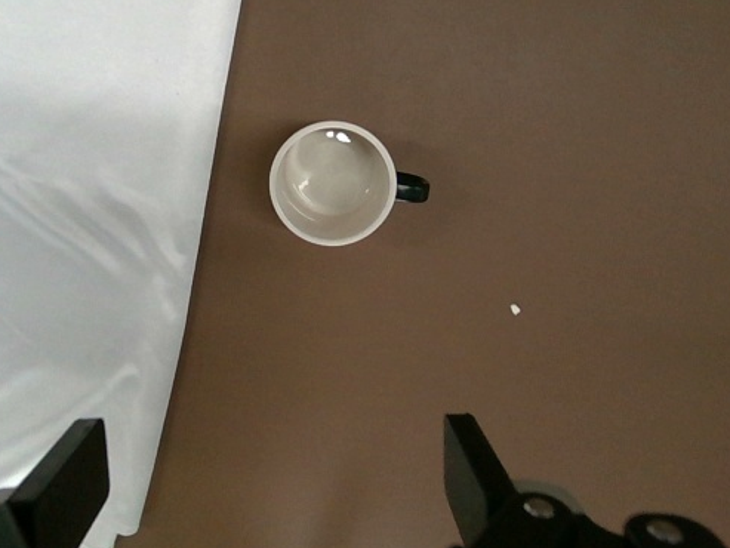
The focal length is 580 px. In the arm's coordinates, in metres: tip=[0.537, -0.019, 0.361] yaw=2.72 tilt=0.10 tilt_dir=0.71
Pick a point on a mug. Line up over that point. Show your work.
Mug: pixel (335, 182)
Spot straight below the gripper: (315, 199)
Gap right in the image ≈ 0.018 m
Gap up in the image ≈ 0.014 m
Image right, in the arm's axes = (cos(yaw), sin(yaw)) = (cos(2.72), sin(2.72)) = (-0.912, 0.409)
Image up, in the arm's axes = (-sin(yaw), cos(yaw)) = (-0.409, -0.912)
Move = gap right × image right + gap up × image up = 0.018 × (-0.912, 0.409) + 0.014 × (-0.409, -0.912) = (-0.022, -0.005) m
New position = tip + move = (0.537, -0.019) + (-0.022, -0.005) = (0.515, -0.024) m
Distance to move = √((-0.022)² + (-0.005)²) = 0.023 m
Lined up already (within 0.02 m)? 0.023 ≥ 0.02, so no
